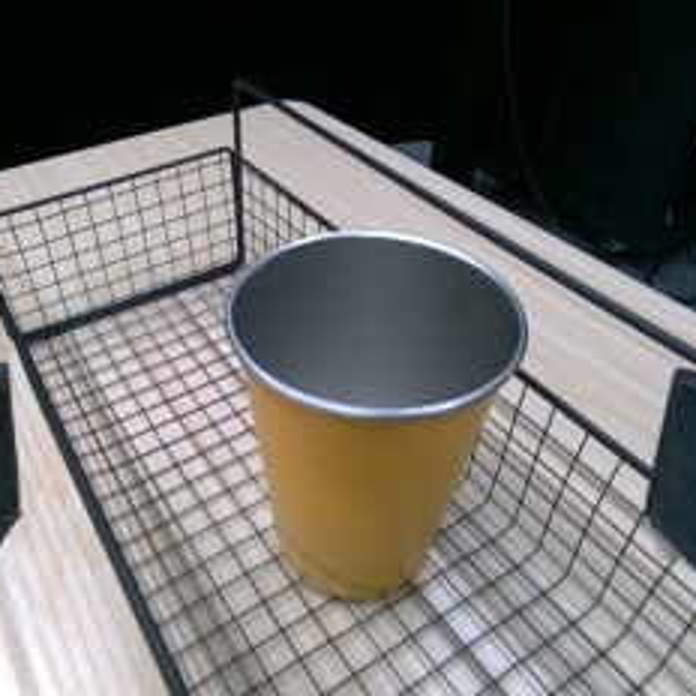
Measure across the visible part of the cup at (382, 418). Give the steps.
Real span ≈ 7.4 cm
Endpoints: (231, 345), (469, 460)
Span in the image = √((469 - 231)² + (460 - 345)²) = 264 px
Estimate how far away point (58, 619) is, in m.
0.238
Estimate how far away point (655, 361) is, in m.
0.331
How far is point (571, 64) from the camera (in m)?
1.364
